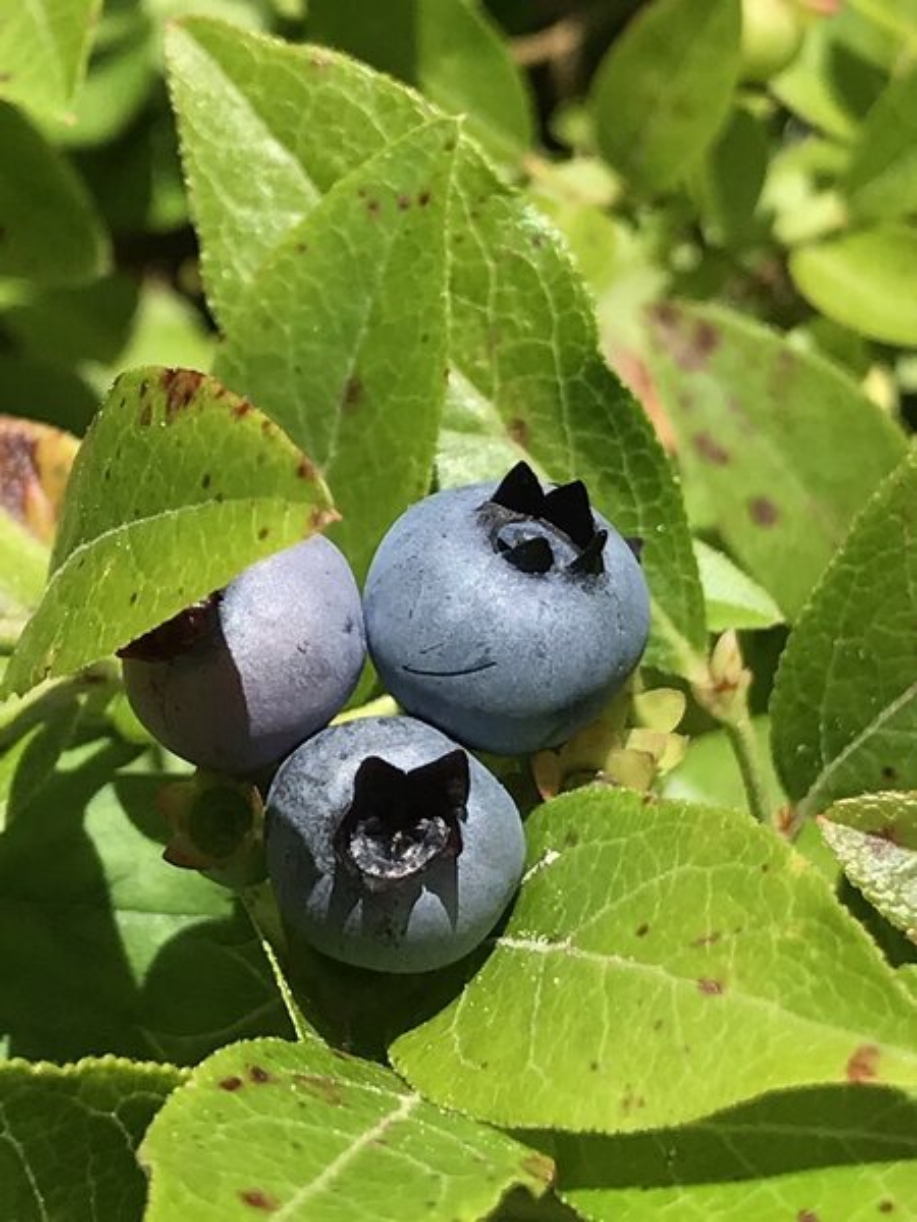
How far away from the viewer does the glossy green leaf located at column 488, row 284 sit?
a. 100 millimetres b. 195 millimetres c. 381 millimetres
a
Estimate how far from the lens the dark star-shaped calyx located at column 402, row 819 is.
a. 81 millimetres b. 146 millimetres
a
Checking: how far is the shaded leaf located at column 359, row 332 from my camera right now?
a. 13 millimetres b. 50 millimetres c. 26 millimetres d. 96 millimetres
d
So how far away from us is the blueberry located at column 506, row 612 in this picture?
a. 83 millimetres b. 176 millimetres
a
